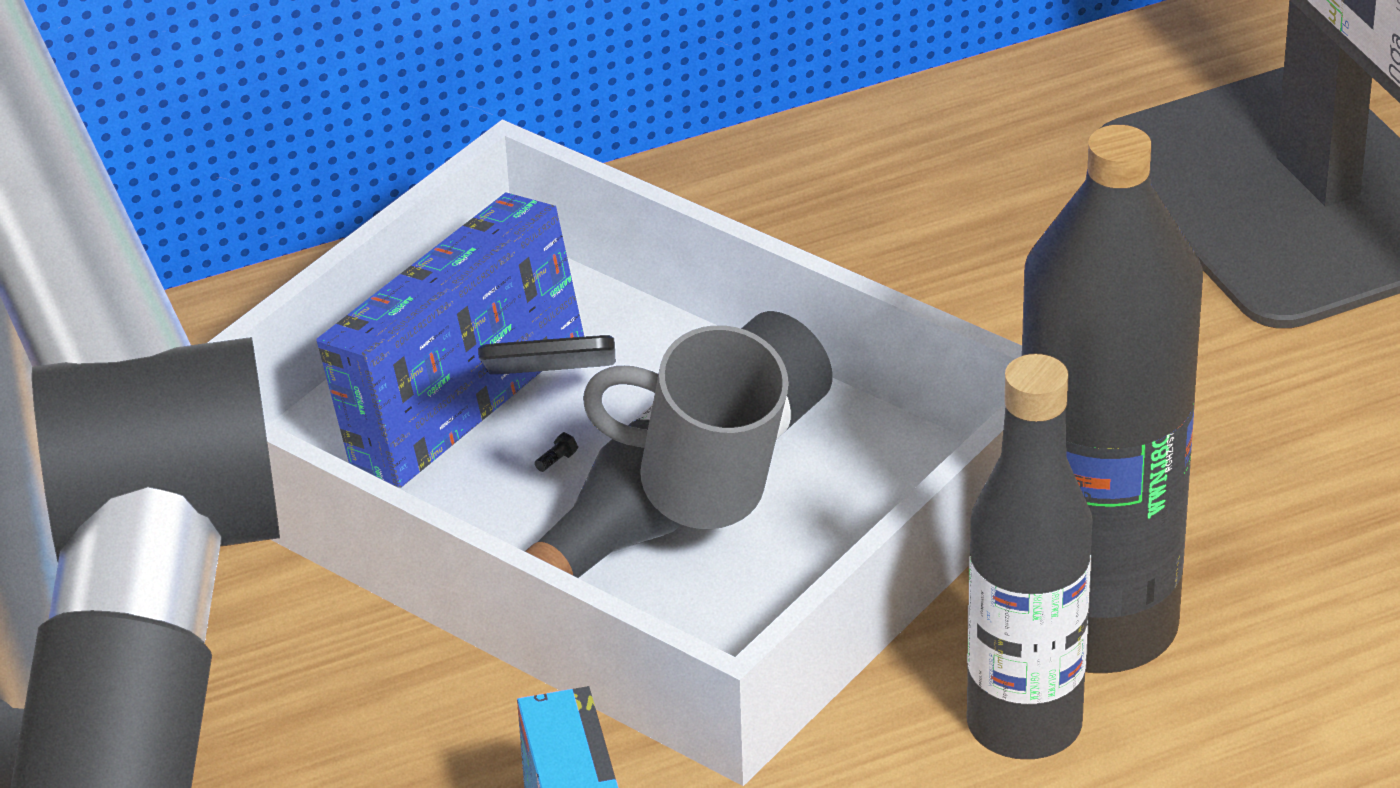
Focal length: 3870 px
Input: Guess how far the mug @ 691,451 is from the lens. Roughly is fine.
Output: 2.0 m
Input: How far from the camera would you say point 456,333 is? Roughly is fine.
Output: 2.1 m
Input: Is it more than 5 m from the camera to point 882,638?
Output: no
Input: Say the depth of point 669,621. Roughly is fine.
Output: 2.1 m
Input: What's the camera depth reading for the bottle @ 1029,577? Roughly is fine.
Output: 1.9 m
